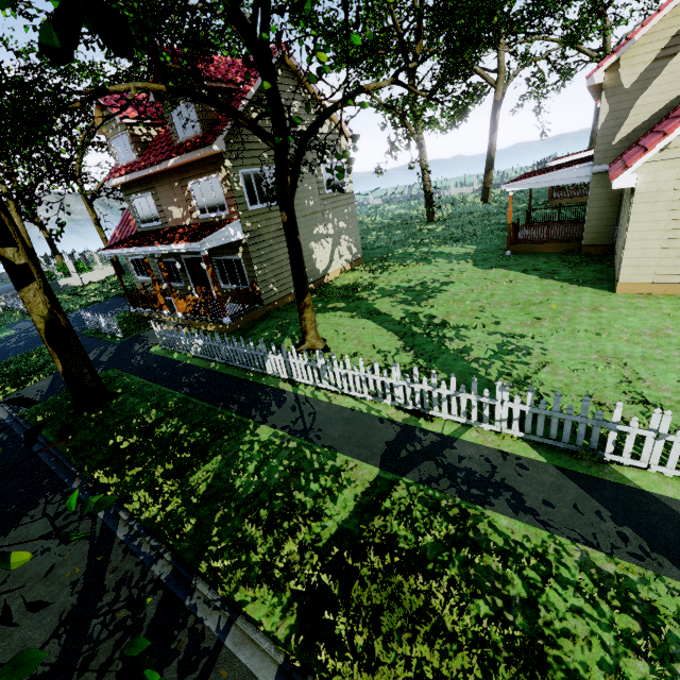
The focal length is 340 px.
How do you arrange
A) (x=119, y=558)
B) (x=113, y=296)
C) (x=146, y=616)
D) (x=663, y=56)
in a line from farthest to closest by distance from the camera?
(x=113, y=296)
(x=663, y=56)
(x=119, y=558)
(x=146, y=616)

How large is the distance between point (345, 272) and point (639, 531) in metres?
15.8

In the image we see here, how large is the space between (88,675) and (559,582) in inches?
223

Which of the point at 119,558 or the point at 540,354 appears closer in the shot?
the point at 119,558

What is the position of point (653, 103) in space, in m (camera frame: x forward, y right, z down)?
(11.64, 10.75, -8.09)

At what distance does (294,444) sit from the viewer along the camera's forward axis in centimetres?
689

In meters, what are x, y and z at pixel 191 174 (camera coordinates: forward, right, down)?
(13.19, -5.75, -6.41)

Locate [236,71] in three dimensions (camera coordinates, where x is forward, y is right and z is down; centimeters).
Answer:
(1276, -389, -1007)

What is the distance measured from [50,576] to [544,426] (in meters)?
8.49

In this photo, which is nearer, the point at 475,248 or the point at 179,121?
the point at 179,121

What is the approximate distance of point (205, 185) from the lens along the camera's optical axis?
43.0 feet

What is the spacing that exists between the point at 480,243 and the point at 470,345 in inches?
497

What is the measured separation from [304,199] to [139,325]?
9645 millimetres

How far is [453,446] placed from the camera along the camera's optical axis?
6113 millimetres

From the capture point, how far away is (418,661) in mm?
3562

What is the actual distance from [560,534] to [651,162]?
9.89 metres

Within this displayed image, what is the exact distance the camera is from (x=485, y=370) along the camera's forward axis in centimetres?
794

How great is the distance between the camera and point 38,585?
516 centimetres

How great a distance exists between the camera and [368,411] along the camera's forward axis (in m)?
7.45

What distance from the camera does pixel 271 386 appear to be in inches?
359

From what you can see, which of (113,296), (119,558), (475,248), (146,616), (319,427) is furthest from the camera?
(113,296)

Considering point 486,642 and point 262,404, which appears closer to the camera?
point 486,642

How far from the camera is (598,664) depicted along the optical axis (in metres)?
3.33
